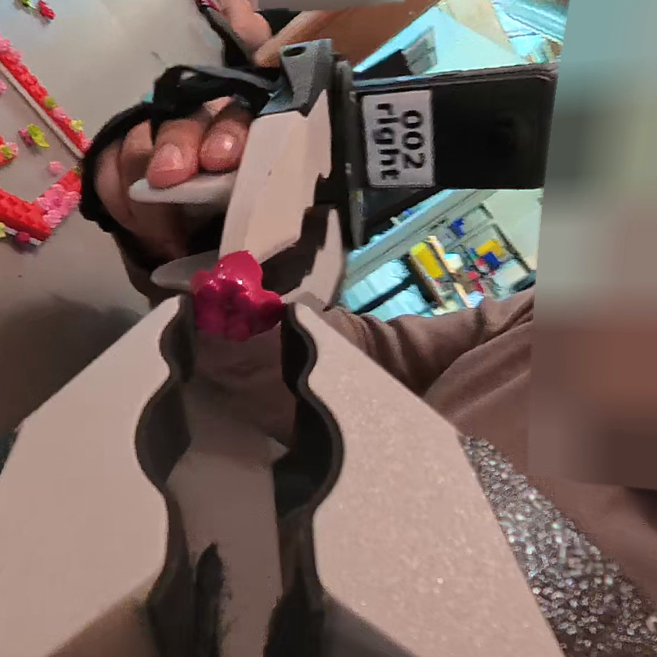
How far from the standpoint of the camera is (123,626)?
63 millimetres

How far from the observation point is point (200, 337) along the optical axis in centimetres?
34.3

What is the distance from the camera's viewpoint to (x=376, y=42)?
1.814 meters

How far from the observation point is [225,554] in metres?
0.295

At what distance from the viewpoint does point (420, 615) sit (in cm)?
6.9

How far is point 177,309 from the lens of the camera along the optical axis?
0.122 m

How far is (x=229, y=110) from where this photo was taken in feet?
0.703

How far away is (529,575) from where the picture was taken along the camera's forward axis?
0.076 m
